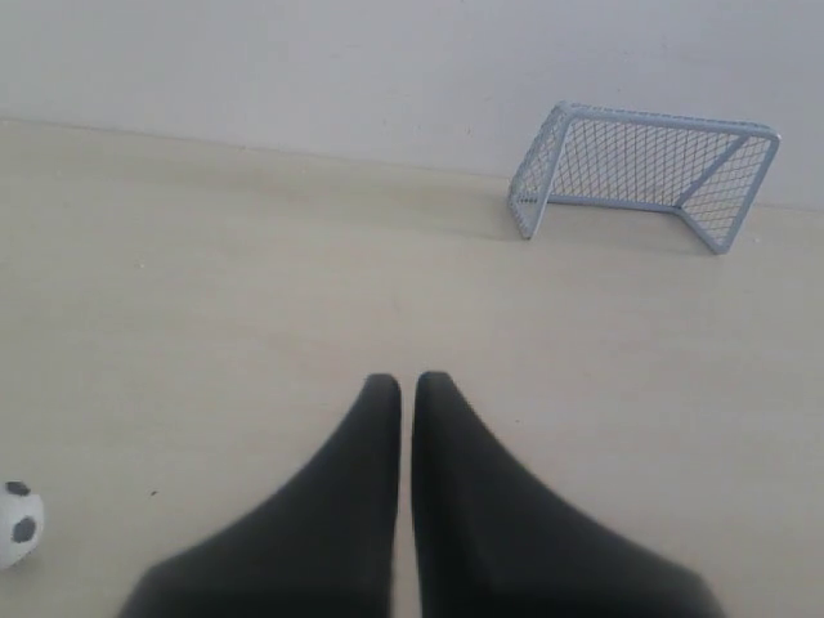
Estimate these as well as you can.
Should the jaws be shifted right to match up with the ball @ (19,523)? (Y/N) N
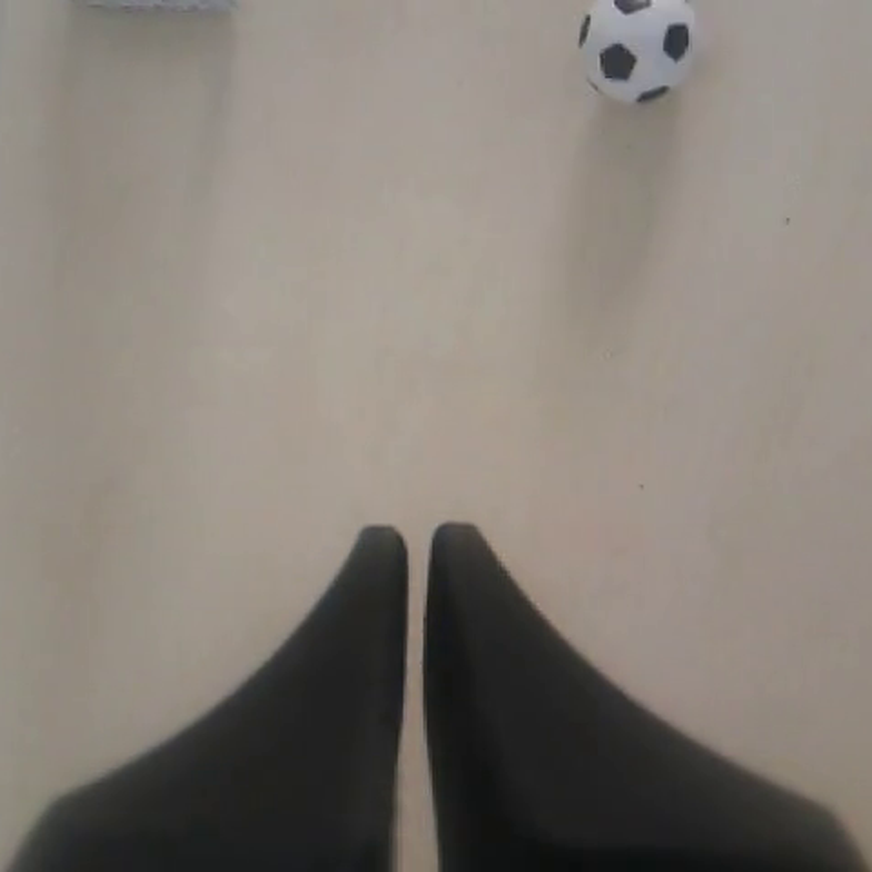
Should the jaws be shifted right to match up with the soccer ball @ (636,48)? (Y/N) Y
